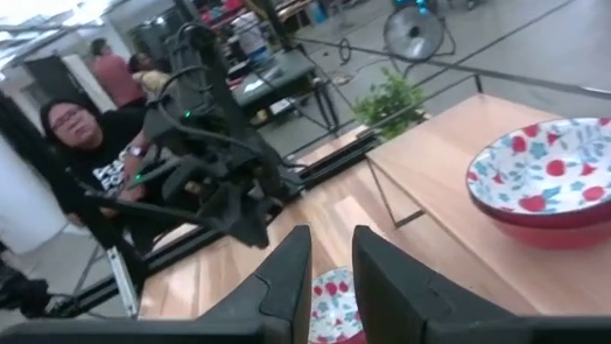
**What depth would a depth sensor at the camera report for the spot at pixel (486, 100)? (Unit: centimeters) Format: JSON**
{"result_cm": 55.1}

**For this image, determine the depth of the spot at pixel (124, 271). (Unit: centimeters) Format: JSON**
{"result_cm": 79.6}

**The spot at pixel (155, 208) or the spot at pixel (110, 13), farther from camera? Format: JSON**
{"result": "spot at pixel (110, 13)"}

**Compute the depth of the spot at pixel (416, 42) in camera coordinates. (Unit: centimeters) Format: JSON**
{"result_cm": 370.7}

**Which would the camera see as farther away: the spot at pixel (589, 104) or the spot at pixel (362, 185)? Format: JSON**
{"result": "spot at pixel (589, 104)"}

